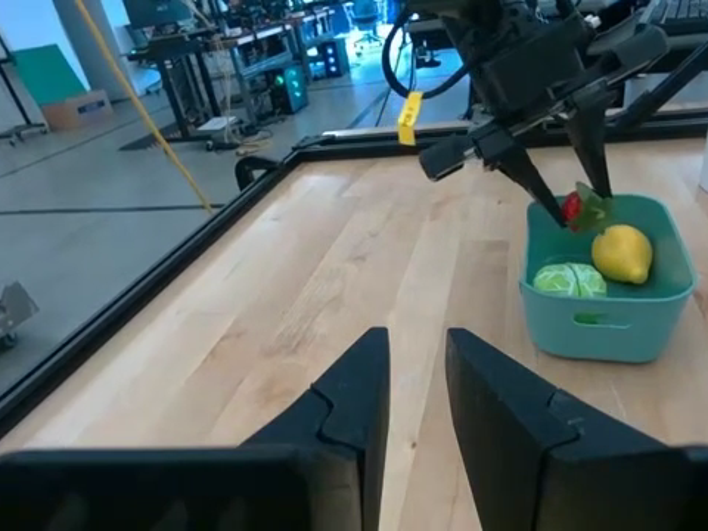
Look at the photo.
**Which side of the photo is the teal tub @ (602, 319) on, left or right?
[A] left [B] right**
B

**After turning this image 90 degrees to the left, is the teal tub @ (602, 319) in the top or bottom half?
[A] bottom [B] top**
B

